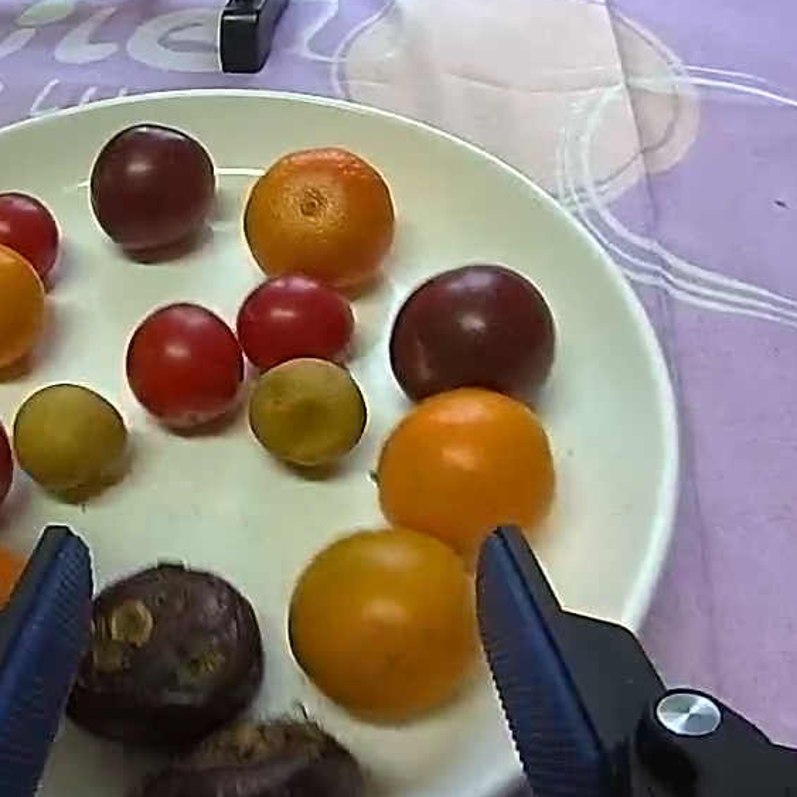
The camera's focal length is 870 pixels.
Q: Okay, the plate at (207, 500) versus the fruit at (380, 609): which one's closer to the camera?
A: fruit
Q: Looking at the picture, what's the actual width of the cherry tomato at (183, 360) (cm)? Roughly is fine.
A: 3
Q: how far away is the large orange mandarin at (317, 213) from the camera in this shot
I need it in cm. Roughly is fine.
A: 24
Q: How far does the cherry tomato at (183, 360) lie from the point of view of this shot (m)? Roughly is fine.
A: 0.21
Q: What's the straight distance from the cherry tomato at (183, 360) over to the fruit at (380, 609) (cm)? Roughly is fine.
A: 9
